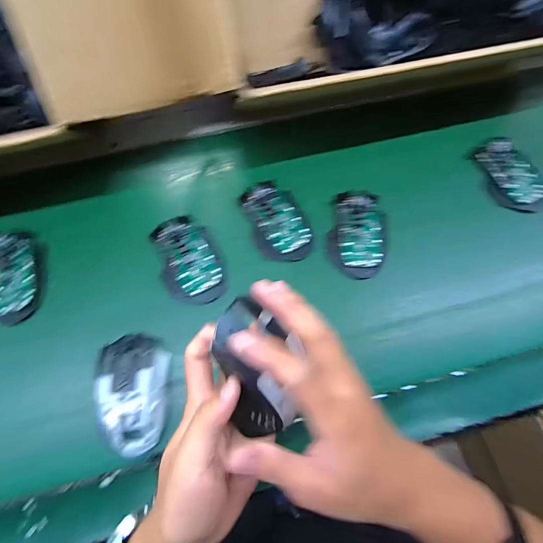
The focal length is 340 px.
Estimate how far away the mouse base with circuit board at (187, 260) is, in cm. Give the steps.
Opposite edges: (175, 217), (204, 304)
Real size ≈ 11.3 cm
Size in pixels = sqrt((204 - 175)^2 + (304 - 217)^2) = 92 px
Depth = focal length * real size / size in pixels = 340 * 11.3 / 92 = 41.8 cm
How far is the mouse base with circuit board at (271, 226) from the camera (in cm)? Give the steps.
Opposite edges: (260, 182), (294, 262)
Real size ≈ 11.1 cm
Size in pixels = sqrt((294 - 260)^2 + (262 - 182)^2) = 87 px
Depth = focal length * real size / size in pixels = 340 * 11.1 / 87 = 43.4 cm
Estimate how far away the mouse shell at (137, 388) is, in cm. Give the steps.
Opposite edges: (134, 334), (128, 459)
Real size ≈ 12.7 cm
Size in pixels = sqrt((134 - 128)^2 + (459 - 334)^2) = 125 px
Depth = focal length * real size / size in pixels = 340 * 12.7 / 125 = 34.5 cm
